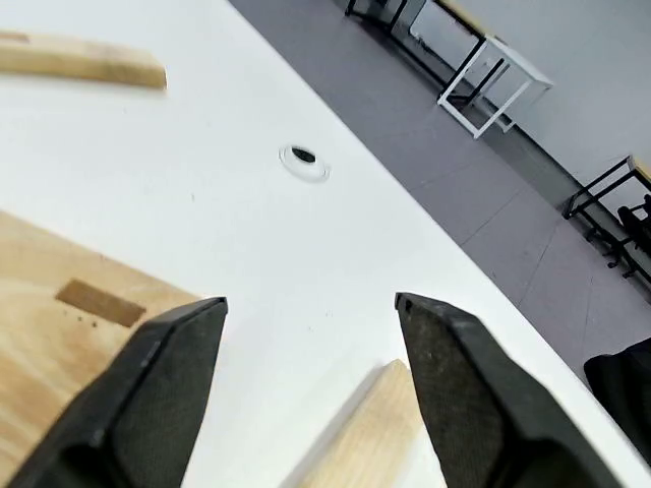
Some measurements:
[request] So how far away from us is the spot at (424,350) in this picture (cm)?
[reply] Somewhere near 8.3 centimeters.
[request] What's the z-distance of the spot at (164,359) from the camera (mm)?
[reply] Roughly 64 millimeters.
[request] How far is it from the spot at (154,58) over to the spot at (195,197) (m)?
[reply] Best guess: 0.162 meters.
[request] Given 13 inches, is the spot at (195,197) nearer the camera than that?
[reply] Yep
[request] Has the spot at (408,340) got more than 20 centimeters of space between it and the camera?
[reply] Nope
